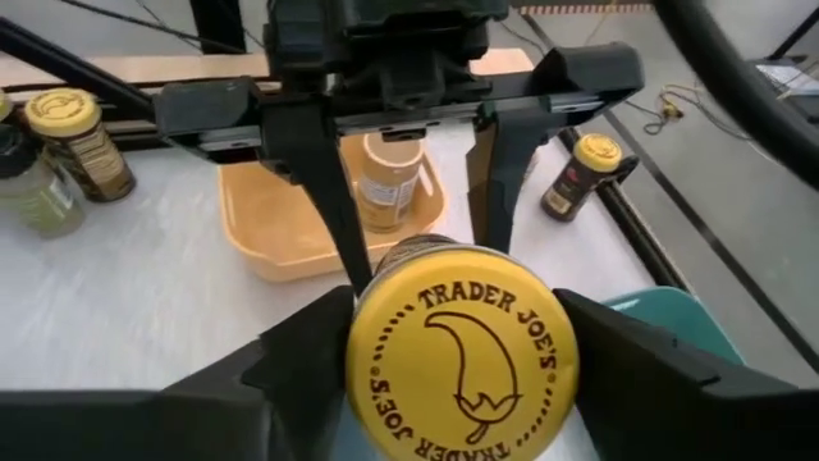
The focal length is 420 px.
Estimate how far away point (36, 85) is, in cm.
48.1
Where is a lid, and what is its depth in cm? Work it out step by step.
Location: (462, 347)
Edges: (347, 352), (577, 352)
Apparent span = 577 − 347 = 230 px
Physical span ≈ 4.6 cm
Distance from the camera = focal length × physical span ÷ apparent span = 420 × 4.6 ÷ 230 = 8.4 cm
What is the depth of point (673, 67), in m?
2.621
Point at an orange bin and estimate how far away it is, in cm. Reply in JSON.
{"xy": [277, 232], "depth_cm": 44.2}
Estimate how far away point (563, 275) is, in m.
0.482
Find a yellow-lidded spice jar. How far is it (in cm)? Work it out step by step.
Location: (64, 113)
Edges: (60, 161), (103, 128)
Apparent span = √((103 − 60)² + (161 − 128)²) = 54 px
Physical span ≈ 4.8 cm
Distance from the camera = focal length × physical span ÷ apparent span = 420 × 4.8 ÷ 54 = 37.3 cm
